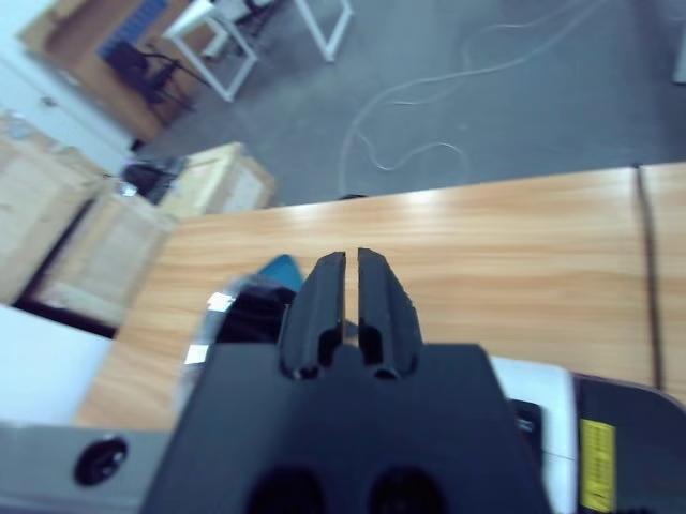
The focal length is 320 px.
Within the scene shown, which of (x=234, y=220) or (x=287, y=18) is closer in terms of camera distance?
(x=234, y=220)

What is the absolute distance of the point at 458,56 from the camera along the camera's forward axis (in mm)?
1939

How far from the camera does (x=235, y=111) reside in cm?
313.8

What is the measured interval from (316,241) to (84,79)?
12.984 ft

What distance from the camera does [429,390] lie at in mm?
52

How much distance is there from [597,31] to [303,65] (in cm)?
227.4

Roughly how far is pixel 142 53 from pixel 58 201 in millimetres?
3325

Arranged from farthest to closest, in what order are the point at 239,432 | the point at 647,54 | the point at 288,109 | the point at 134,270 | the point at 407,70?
the point at 288,109 → the point at 407,70 → the point at 647,54 → the point at 134,270 → the point at 239,432

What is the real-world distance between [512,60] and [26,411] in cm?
237.8

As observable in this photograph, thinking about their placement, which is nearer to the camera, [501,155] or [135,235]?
[135,235]

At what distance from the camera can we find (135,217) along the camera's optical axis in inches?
41.24

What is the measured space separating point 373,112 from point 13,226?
1.850m

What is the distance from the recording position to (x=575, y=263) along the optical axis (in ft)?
1.261

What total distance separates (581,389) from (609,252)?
0.261m

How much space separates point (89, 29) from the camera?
2.956 meters

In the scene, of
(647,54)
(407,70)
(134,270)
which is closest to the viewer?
(134,270)

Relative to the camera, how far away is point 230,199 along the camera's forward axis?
4.326 feet

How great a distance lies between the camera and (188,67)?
11.796 ft

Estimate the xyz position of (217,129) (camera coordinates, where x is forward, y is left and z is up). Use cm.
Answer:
(312.8, 132.1, 140.6)

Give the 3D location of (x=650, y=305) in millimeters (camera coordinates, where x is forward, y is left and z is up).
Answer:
(329, -314, -36)

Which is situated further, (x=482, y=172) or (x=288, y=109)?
(x=288, y=109)

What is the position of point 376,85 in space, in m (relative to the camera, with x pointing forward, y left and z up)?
(2.200, -0.176, 1.293)

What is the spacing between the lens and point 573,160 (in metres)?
1.282
